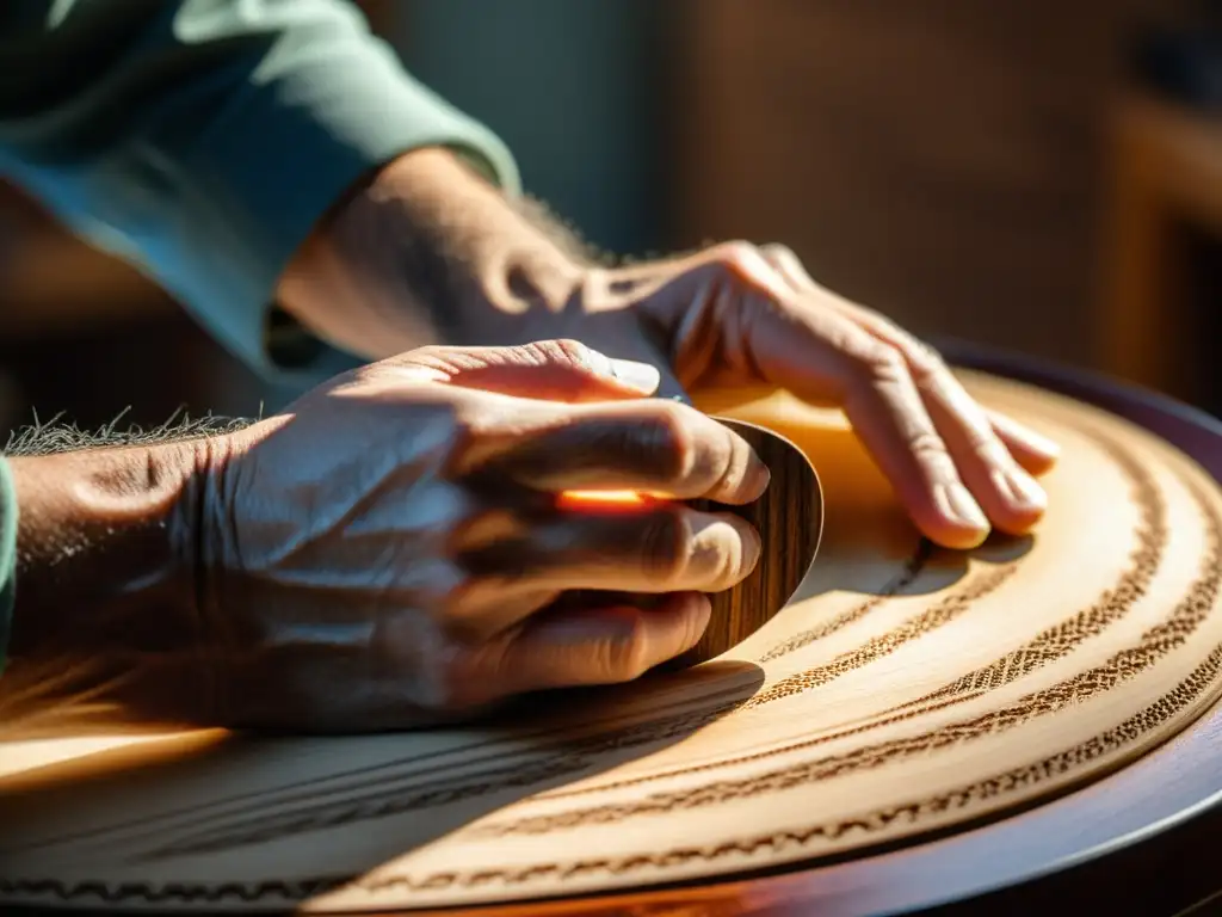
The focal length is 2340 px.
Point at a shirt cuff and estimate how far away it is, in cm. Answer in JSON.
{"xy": [297, 183], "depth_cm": 84.7}
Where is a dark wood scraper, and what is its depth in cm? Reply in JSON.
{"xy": [778, 540], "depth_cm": 65.9}
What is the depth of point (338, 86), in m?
0.856
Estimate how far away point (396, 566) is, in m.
0.620
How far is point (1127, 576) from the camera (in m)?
0.695
